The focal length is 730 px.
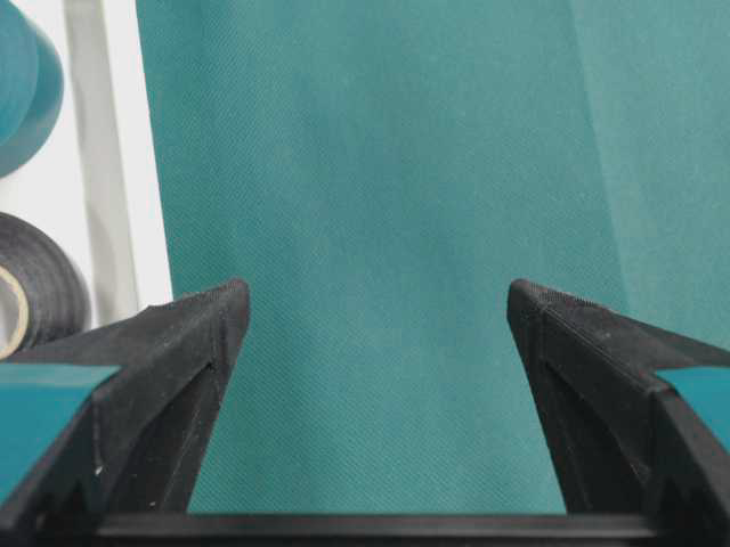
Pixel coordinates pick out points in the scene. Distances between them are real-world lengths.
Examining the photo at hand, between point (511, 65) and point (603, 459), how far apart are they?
0.169 metres

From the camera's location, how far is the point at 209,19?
268 millimetres

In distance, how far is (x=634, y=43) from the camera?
25.4 cm

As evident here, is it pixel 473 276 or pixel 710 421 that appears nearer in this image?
pixel 710 421

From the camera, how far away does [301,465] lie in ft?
0.802

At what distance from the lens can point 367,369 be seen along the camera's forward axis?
247 mm

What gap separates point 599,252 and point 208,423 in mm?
155

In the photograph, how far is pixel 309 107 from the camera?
0.261 metres

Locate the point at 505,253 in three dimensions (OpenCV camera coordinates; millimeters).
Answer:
(52, -5, 249)

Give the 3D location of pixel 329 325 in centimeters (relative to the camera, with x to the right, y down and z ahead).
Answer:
(-0.9, 2.0, 25.0)

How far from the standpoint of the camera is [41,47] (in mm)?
254

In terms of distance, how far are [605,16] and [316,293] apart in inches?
5.57

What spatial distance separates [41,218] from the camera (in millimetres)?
263

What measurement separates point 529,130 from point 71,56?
17.1cm

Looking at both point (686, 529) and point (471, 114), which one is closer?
point (686, 529)

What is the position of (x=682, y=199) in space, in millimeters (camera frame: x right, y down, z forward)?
(111, -23, 246)

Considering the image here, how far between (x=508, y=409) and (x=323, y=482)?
0.066m

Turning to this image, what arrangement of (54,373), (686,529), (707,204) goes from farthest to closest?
(707,204), (54,373), (686,529)

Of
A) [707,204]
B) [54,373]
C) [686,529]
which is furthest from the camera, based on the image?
[707,204]

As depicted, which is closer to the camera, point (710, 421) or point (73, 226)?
point (710, 421)

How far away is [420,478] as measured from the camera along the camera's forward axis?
0.790ft

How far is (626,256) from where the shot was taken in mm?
245

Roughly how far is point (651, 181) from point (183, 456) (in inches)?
7.37
